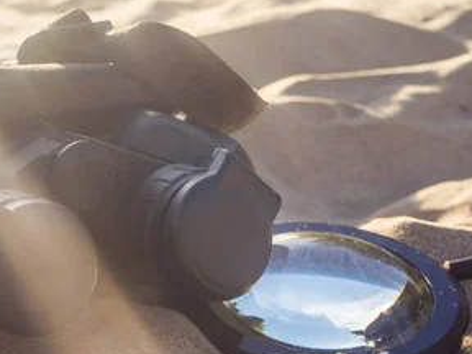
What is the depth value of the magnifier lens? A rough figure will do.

The depth is 55 cm.

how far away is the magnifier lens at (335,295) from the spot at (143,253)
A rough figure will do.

roughly 11 cm

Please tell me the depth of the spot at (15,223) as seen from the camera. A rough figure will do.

Maybe 41 cm.

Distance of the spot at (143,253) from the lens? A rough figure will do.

Roughly 47 cm from the viewpoint.

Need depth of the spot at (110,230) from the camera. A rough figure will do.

Its depth is about 48 cm.

